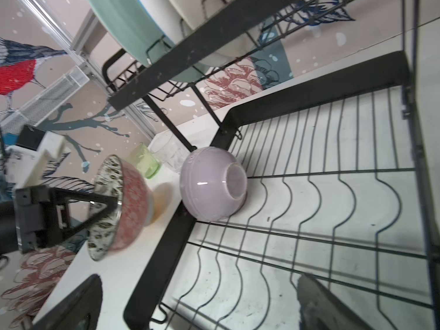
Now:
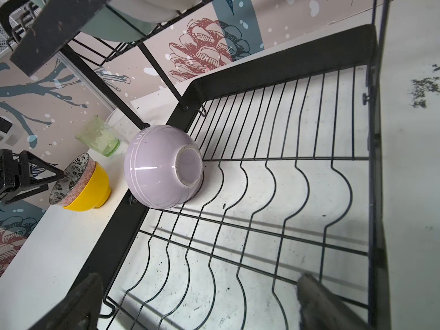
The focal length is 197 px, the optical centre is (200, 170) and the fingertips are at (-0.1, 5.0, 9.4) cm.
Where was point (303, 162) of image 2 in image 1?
[346, 175]
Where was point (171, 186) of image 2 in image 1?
[220, 199]
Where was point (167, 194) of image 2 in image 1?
[216, 207]
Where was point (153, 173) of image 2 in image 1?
[205, 188]
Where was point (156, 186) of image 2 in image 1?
[207, 199]
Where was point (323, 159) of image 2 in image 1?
[366, 172]
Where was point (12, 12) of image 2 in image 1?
[110, 67]
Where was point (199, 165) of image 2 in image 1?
[244, 180]
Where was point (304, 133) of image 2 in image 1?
[344, 149]
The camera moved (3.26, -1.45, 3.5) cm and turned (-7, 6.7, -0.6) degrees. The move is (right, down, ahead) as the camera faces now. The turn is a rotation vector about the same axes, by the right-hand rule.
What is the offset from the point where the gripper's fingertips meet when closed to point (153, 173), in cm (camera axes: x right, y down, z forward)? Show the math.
Same point in image 1: (205, 188)
Lens distortion: small
Without the rotation = (205, 188) rotated by (7, -6.7, 0.6) degrees = (182, 164)
Shift in x = 182 - 153 = 29 px
Pixels from centre = 182 - 200 = -18 px
Depth = (focal length * move right - pixels from centre * move ahead) / shift = (197 * 3.26 - (-18) * 3.5) / 29 = (642.22 - (-63)) / 29 = 705.22 / 29 = 24.3 cm
Right of the camera = (x - centre x) * depth / focal length = (153 - 200) * 24.3 / 197 = -5.8 cm
Down from the camera = (y - centre y) * depth / focal length = (173 - 170) * 24.3 / 197 = 0.4 cm
From the fingertips = (right, down, depth) - fingertips = (-5.8, 0.4, 24.3) - (-0.1, 5.0, 9.4) = (-5.7, -4.6, 14.9) cm
If I closed now, would that point be between the fingertips? no
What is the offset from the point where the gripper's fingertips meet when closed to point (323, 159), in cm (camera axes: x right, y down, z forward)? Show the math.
Same point in image 1: (366, 172)
Lens distortion: small
Without the rotation = (366, 172) rotated by (7, -6.7, 0.6) degrees = (331, 150)
Shift in y = 150 - 159 = -9 px, too small to triangulate
Estimated depth ≈ 21.9 cm
Right of the camera = (x - centre x) * depth / focal length = (323 - 200) * 21.9 / 197 = 13.7 cm
Down from the camera = (y - centre y) * depth / focal length = (159 - 170) * 21.9 / 197 = -1.2 cm
From the fingertips = (right, down, depth) - fingertips = (13.7, -1.2, 21.9) - (-0.1, 5.0, 9.4) = (13.8, -6.2, 12.5) cm
If I closed now, would that point be between the fingertips? no
